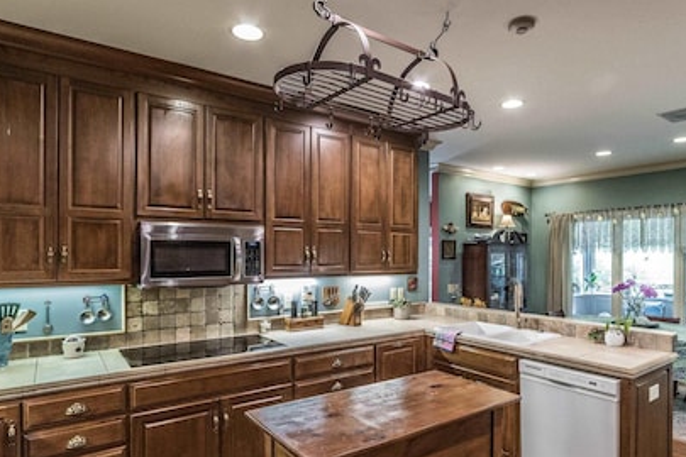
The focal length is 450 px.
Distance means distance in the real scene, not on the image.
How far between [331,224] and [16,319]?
2.14 metres

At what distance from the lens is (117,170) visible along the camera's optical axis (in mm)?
2870

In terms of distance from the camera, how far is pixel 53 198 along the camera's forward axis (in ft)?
8.79

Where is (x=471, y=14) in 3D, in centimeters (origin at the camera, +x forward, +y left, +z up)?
(227, -65, 106)

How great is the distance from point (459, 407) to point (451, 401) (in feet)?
0.23

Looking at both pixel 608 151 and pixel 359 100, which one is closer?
pixel 359 100

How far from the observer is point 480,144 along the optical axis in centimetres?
497

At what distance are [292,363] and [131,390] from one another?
0.98 m

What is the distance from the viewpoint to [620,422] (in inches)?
95.3

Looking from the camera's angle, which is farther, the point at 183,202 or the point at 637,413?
the point at 183,202

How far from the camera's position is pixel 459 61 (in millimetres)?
2827

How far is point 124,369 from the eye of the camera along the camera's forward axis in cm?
251

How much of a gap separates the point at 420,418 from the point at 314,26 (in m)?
2.04

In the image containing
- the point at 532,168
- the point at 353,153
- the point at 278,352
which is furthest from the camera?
the point at 532,168

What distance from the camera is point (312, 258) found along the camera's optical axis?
142 inches

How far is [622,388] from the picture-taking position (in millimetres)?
2421

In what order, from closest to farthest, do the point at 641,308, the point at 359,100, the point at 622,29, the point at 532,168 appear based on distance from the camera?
the point at 359,100
the point at 622,29
the point at 641,308
the point at 532,168

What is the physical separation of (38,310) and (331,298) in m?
2.12

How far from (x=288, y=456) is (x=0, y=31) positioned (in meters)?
2.60

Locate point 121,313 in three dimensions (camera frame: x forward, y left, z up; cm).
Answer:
(309, 148, -59)

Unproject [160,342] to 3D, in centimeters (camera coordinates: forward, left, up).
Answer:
(319, 127, -81)

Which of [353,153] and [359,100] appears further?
[353,153]

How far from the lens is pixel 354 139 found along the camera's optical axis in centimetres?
387
